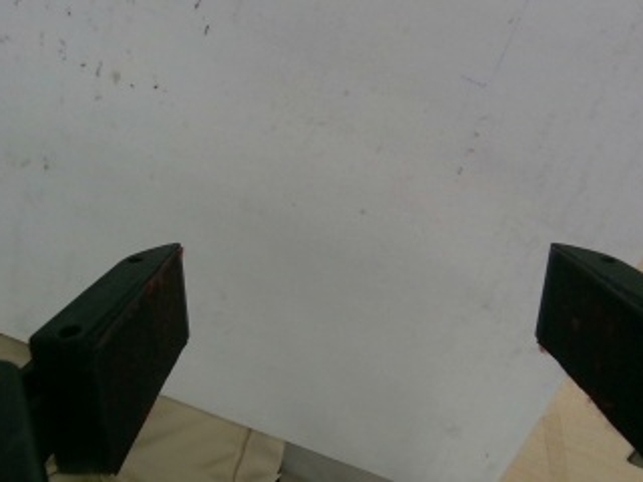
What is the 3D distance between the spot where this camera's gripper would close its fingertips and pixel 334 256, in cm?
13.8

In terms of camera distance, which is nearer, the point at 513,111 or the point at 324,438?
the point at 513,111

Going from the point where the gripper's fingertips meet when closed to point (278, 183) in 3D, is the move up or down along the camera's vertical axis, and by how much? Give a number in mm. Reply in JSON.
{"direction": "up", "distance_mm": 38}

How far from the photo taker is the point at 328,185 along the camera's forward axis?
0.241 metres

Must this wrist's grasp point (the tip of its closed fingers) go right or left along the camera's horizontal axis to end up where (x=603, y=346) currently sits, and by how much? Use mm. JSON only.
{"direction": "right", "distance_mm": 42}

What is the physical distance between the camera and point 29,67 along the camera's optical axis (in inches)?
9.28

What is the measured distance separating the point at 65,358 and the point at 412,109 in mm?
205

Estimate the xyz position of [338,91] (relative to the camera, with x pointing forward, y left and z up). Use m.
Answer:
(0.228, -0.009, 0.078)

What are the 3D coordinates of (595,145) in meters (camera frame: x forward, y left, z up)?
(0.226, -0.143, 0.050)

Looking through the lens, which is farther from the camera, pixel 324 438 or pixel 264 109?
pixel 324 438

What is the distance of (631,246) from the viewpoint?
23.8 cm

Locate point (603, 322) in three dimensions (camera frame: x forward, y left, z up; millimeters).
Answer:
(77, -50, -15)

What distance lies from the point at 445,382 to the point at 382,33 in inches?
7.95

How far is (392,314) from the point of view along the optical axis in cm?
25.7

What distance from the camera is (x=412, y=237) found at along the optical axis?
0.245m

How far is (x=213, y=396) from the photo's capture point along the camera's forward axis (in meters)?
0.280

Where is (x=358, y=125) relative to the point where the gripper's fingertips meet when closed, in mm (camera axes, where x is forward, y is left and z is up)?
(119, -11, 68)

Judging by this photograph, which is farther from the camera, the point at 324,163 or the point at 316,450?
the point at 316,450

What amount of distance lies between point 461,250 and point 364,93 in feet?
0.330

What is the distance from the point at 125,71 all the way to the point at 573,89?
233 millimetres

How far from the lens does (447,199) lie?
9.39 inches

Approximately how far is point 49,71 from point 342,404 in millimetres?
257

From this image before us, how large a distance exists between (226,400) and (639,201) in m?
0.266

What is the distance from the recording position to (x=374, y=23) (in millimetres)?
218

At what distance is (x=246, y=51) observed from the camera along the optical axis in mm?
226
